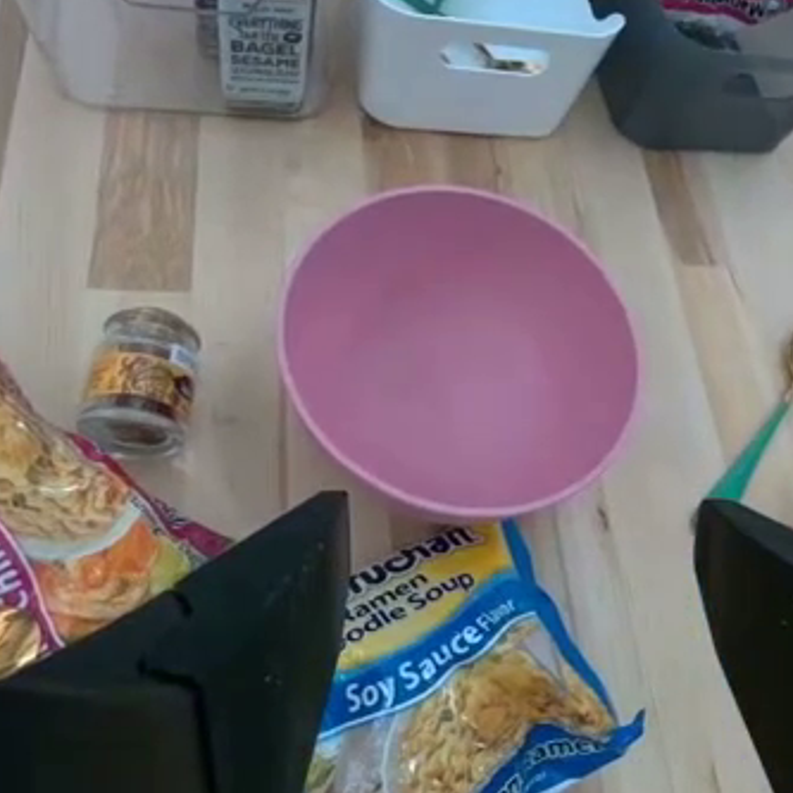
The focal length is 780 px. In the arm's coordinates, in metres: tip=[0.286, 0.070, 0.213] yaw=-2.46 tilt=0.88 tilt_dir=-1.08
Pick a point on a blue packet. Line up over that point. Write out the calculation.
Blue packet: at (472, 725)
Where the gripper would land: (369, 699)
Gap right in the image ≈ 0.036 m
Gap up in the image ≈ -0.006 m
Image right, in the arm's axes = (cos(yaw), sin(yaw)) = (cos(-2.46), sin(-2.46)) = (-0.777, -0.630)
Image up, in the arm's axes = (-sin(yaw), cos(yaw)) = (0.630, -0.777)
Move = gap right × image right + gap up × image up = 0.036 × (-0.777, -0.630) + (-0.006) × (0.630, -0.777) = (-0.032, -0.018) m
Target = tip + move = (0.286, 0.070) + (-0.032, -0.018) = (0.254, 0.052) m
Length of the move = √((-0.032)² + (-0.018)²) = 0.037 m
Lined up already (within 0.02 m)? 0.037 ≥ 0.02, so no
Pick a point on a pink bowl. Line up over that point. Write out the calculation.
Pink bowl: at (458, 336)
Where the gripper would land: (369, 699)
Gap right in the image ≈ 0.036 m
Gap up in the image ≈ 0.168 m
Image right, in the arm's axes = (cos(yaw), sin(yaw)) = (cos(-2.46), sin(-2.46)) = (-0.777, -0.630)
Image up, in the arm's axes = (-sin(yaw), cos(yaw)) = (0.630, -0.777)
Move = gap right × image right + gap up × image up = 0.036 × (-0.777, -0.630) + 0.168 × (0.630, -0.777) = (0.078, -0.153) m
Target = tip + move = (0.286, 0.070) + (0.078, -0.153) = (0.364, -0.083) m
Length of the move = √(0.078² + (-0.153)²) = 0.172 m
Lined up already (within 0.02 m)? 0.172 ≥ 0.02, so no
